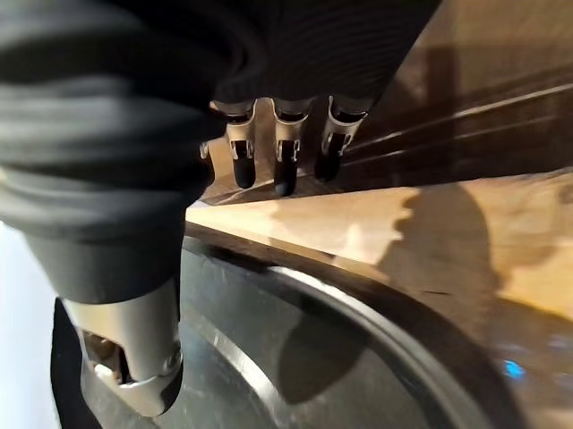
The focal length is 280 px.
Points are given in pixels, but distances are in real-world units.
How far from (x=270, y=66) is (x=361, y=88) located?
0.100 ft

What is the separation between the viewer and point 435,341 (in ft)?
0.322

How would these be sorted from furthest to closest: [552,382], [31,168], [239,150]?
1. [239,150]
2. [552,382]
3. [31,168]

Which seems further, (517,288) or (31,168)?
(517,288)

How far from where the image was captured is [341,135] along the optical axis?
4.87 inches

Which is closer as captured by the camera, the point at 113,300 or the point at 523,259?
the point at 113,300

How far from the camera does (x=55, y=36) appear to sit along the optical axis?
0.036m

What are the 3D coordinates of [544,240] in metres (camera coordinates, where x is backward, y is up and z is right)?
(-0.093, -0.004, 0.090)

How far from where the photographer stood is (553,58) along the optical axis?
9.2 cm

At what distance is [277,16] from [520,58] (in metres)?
0.099

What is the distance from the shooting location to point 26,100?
1.63 inches

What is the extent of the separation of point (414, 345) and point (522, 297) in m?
0.039

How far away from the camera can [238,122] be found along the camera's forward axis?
13.6 cm

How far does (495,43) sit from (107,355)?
0.158 metres

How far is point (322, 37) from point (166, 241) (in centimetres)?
5.5

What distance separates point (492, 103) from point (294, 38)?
0.094 meters

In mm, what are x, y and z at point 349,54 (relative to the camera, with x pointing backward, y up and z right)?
(-67, 41, 18)

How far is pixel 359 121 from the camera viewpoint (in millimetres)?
114

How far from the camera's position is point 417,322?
0.104 metres

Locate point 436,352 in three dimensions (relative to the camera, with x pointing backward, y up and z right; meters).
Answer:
(-0.095, -0.042, 0.055)

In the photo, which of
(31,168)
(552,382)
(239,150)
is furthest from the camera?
(239,150)

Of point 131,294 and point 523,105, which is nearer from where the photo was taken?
point 131,294

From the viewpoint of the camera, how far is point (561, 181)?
0.304ft
